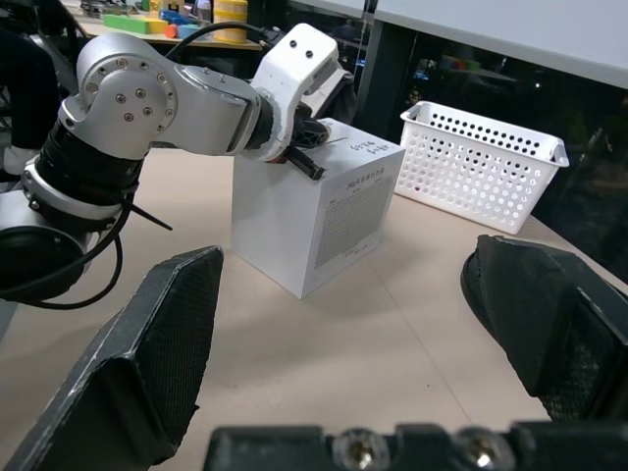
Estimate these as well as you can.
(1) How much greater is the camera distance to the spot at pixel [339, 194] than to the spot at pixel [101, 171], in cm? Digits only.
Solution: 11.5
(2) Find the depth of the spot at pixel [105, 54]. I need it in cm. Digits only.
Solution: 21.5
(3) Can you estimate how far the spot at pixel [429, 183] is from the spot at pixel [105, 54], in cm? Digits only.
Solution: 48.9
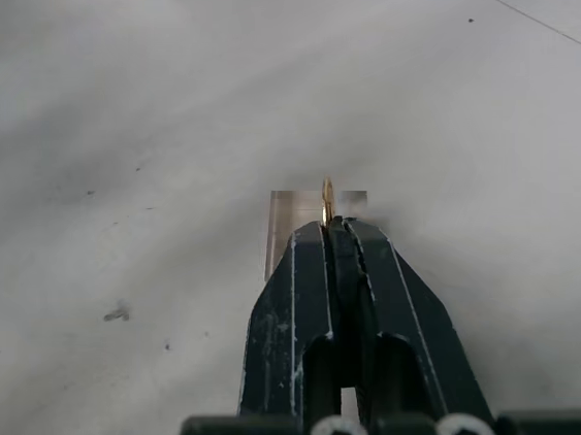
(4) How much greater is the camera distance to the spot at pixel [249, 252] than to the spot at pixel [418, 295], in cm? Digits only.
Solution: 6.0
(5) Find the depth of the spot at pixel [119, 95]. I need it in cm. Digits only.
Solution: 16.8
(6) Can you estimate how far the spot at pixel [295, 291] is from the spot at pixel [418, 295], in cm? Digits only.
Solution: 2.0
